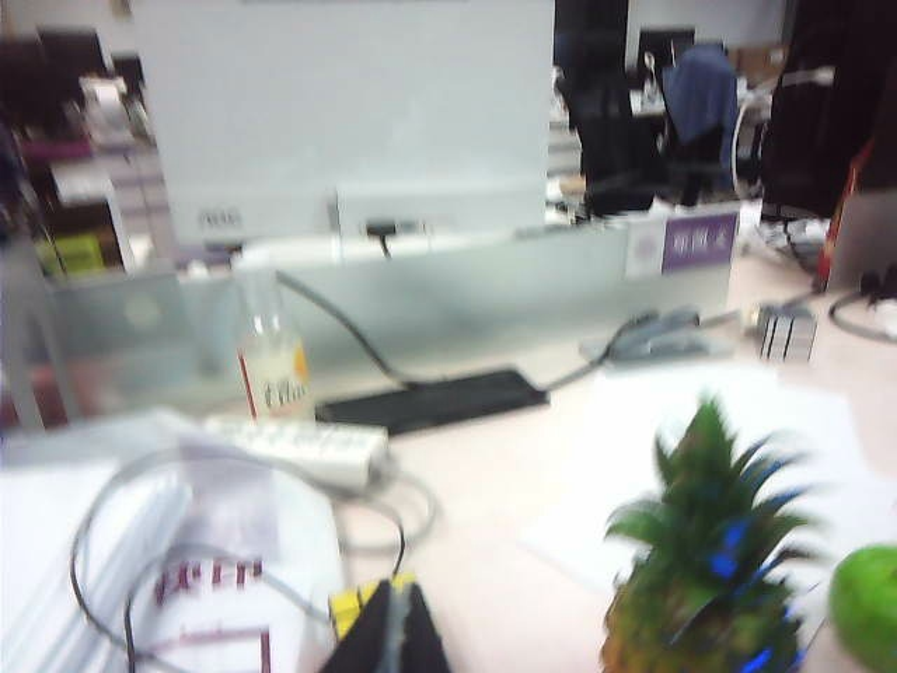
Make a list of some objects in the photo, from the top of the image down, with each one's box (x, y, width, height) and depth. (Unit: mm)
- whiteboard: [133, 0, 421, 241]; 846 mm
- blue jacket: [663, 45, 76, 122]; 3399 mm
- plastic bottle: [235, 269, 79, 152]; 646 mm
- white paper sheet: [523, 366, 374, 278]; 626 mm
- black power strip: [317, 369, 231, 67]; 739 mm
- pineapple: [601, 401, 212, 272]; 285 mm
- white power strip: [205, 416, 183, 75]; 578 mm
- green apple: [830, 545, 67, 128]; 397 mm

